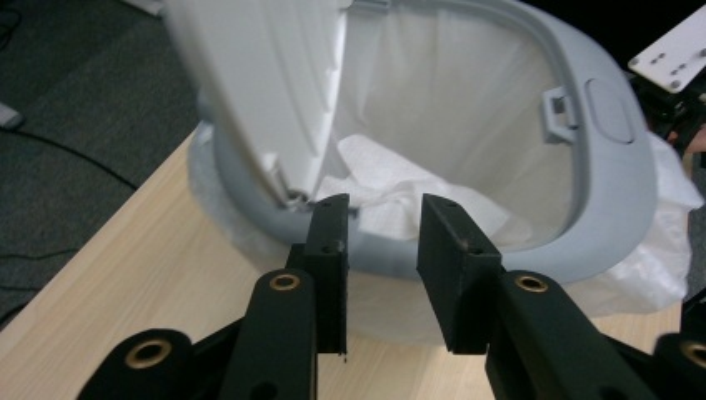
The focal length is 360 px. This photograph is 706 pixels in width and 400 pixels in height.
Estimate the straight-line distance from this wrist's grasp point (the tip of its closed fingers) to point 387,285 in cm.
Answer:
3.7

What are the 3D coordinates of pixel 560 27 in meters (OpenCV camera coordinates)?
(0.121, -0.101, 0.209)

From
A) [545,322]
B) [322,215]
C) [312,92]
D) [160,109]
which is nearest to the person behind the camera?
[545,322]

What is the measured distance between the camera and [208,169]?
0.162 meters

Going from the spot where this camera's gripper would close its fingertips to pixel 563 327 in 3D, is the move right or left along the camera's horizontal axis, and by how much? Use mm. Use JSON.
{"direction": "right", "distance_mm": 25}

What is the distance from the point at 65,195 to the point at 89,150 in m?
0.185

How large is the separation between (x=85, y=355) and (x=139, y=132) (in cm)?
118.0

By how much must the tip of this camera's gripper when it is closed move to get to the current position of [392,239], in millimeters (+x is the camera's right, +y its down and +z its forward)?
(4, 6, 12)

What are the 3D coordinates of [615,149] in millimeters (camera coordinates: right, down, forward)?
(122, -24, 167)

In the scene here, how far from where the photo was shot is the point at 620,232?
0.148 meters

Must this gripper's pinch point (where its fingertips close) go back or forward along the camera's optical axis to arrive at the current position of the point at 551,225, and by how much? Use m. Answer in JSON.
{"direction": "forward", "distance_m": 0.045}

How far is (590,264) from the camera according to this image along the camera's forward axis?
0.141 metres

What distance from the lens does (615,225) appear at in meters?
0.148

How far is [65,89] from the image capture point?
1.413m

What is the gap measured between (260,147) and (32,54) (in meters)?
2.006

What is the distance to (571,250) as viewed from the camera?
0.140 meters

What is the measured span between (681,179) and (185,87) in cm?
157.1

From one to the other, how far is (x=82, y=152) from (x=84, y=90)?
0.315 m

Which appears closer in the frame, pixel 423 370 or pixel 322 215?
pixel 322 215

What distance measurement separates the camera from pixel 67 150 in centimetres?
127.0

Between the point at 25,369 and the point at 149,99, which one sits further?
the point at 149,99

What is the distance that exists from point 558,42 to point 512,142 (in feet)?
0.203

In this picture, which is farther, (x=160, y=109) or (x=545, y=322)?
(x=160, y=109)

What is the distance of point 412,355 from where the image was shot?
0.351 m

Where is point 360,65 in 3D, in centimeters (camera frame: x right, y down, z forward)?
(0.5, -9.8, 26.2)

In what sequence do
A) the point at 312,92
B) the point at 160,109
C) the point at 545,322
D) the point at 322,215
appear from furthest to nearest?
the point at 160,109 > the point at 312,92 > the point at 322,215 > the point at 545,322

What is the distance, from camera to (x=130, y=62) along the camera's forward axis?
1.497 metres
